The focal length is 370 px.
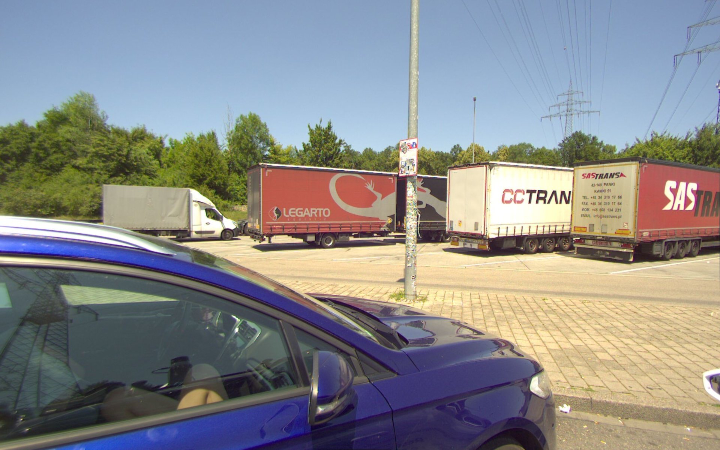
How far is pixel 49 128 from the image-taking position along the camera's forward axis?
4263 centimetres

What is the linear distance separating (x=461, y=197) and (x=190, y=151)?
30.4m

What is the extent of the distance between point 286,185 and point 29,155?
36709 millimetres

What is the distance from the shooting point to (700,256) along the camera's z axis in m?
16.2

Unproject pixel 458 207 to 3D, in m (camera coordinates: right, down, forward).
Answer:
(4.47, -0.89, 17.18)

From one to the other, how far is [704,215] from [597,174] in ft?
23.3

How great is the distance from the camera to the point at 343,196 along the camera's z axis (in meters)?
19.5

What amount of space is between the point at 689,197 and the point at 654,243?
361cm

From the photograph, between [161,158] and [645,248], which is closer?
[645,248]

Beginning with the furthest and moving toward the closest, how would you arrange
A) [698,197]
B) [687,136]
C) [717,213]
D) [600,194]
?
[687,136]
[717,213]
[698,197]
[600,194]

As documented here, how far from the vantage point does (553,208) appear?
59.8 feet

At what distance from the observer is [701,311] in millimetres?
5872

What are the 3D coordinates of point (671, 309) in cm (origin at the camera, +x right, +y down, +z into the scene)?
(499, 128, 597)

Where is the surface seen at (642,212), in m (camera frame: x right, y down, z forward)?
(11.16, -0.57, 14.71)

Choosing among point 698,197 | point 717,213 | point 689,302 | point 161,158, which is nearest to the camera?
point 689,302

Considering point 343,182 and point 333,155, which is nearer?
point 343,182

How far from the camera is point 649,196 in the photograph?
14838 mm

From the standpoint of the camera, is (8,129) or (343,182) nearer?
(343,182)

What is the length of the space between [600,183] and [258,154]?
3352 cm

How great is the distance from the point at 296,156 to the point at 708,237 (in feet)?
125

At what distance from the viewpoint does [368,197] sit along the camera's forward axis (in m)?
20.3

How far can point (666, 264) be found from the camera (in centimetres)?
1364

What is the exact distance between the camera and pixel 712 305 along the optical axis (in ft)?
20.1
